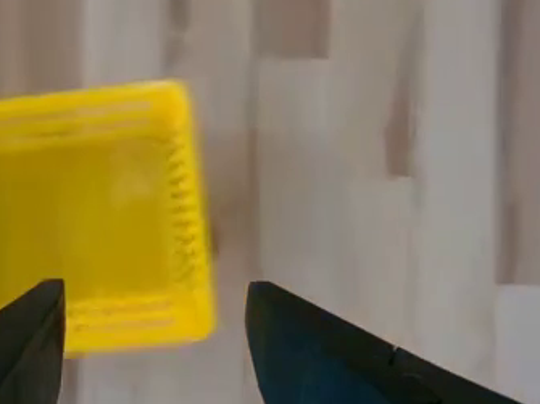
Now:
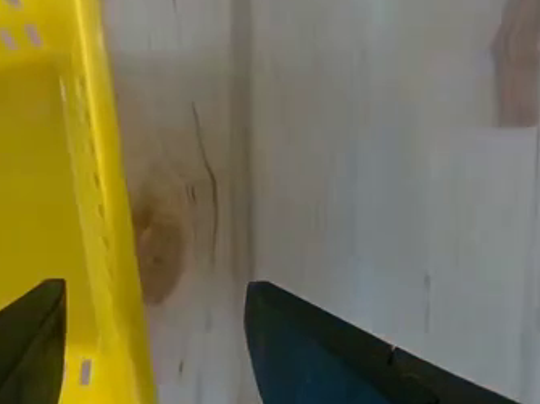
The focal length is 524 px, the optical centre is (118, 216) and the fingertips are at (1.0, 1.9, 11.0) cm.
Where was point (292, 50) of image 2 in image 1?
[279, 138]
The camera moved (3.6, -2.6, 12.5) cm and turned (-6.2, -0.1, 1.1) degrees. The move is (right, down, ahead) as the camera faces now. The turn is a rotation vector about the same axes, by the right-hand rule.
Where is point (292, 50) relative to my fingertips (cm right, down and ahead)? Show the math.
Same point in image 1: (279, 138)
Lens distortion: small
Without the rotation = (279, 138) rotated by (6.2, 0.1, -1.1) degrees = (282, 76)
Disparity in y = 76 − 50 = 26 px
Pixels from centre = 76 − 216 = -140 px
Depth = (focal length × move down − pixels from centre × move ahead) ÷ disparity = (524 × (-2.6) − (-140) × 12.5) ÷ 26 = (-1362.4 − (-1750)) ÷ 26 = 387.6 ÷ 26 = 14.9 cm
Right of the camera = (x − centre x) × depth ÷ focal length = (292 − 118) × 14.9 ÷ 524 = 4.9 cm
Down from the camera = (y − centre y) × depth ÷ focal length = (50 − 216) × 14.9 ÷ 524 = -4.7 cm
From the fingertips = (right, down, depth) − fingertips = (4.9, -4.7, 14.9) − (1.0, 1.9, 11.0) = (3.9, -6.6, 3.9) cm
Is that point where the fingertips would close? no
